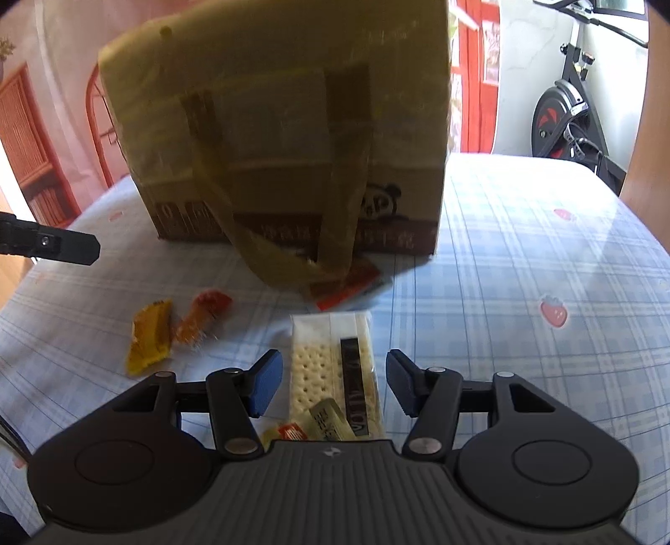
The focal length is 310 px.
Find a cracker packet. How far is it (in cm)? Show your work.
Location: (335, 369)
Edges: (291, 377), (375, 375)
Apparent size = sqrt((375 - 291)^2 + (377 - 375)^2) = 84 px
Real size ≈ 3.7 cm
Distance = focal length * real size / apparent size = 310 * 3.7 / 84 = 13.7 cm
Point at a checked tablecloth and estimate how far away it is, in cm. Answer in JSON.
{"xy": [523, 273], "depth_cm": 22.2}
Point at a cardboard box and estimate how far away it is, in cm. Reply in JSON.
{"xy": [284, 125], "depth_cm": 19.2}
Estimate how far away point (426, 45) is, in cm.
13.6
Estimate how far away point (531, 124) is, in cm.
122.9
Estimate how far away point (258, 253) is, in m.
0.208
